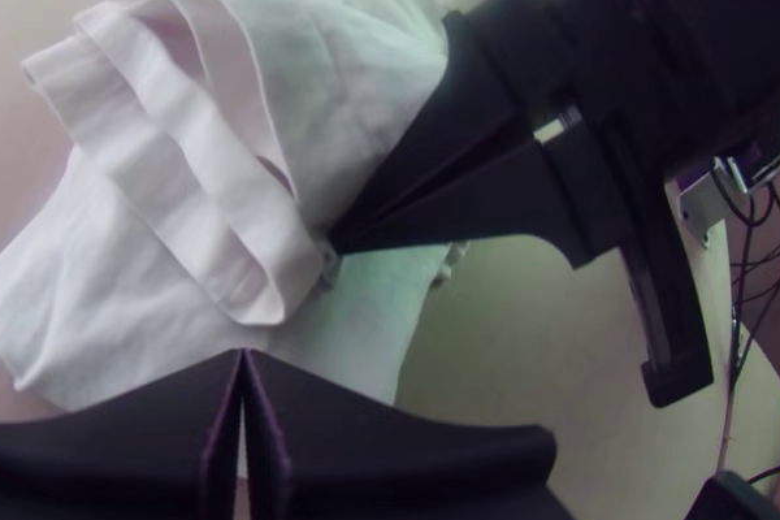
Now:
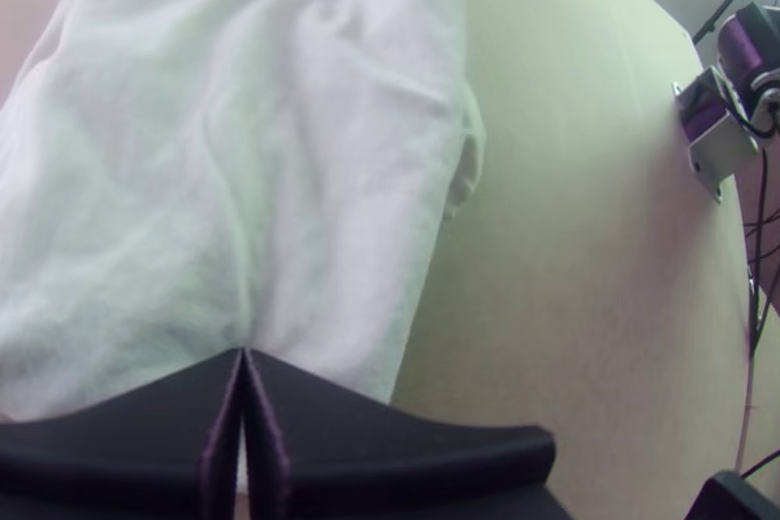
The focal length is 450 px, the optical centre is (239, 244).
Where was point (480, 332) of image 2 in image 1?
[472, 361]
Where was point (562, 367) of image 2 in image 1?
[542, 392]
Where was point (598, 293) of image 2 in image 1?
[579, 330]
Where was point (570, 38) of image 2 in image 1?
hidden
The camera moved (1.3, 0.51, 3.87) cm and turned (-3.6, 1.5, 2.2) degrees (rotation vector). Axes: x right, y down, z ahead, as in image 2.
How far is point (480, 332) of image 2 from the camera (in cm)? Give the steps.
Match in image 1: (472, 361)
Lens distortion: too large to triangulate
Estimated depth ≈ 16.1 cm
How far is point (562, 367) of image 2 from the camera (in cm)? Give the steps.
Match in image 1: (542, 392)
Lens distortion: too large to triangulate
Estimated depth ≈ 15.6 cm
